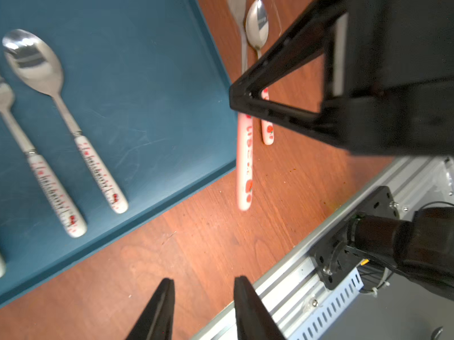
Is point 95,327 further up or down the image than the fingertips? down
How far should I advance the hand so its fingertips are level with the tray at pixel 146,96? 16.3 cm
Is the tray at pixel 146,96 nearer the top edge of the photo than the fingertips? yes
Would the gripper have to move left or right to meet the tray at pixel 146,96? left
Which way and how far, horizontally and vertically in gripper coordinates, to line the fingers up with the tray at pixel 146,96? 6.7 cm left / 6.3 cm up
